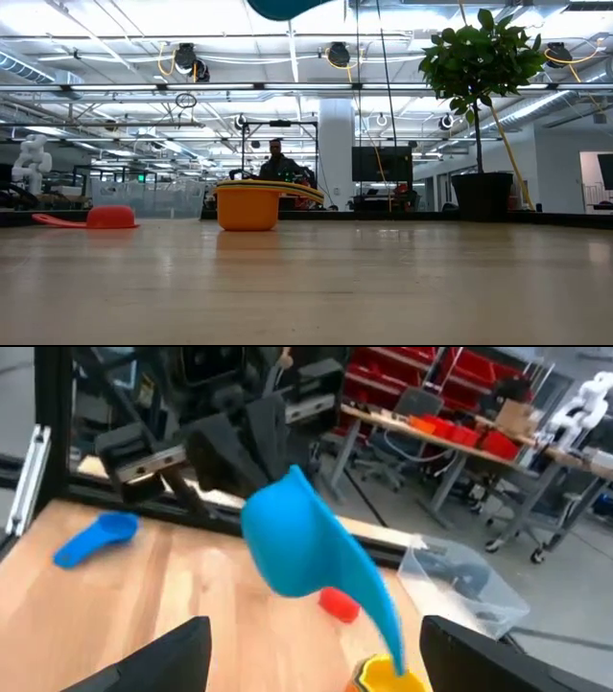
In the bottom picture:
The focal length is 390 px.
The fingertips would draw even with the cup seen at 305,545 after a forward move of 8 cm.
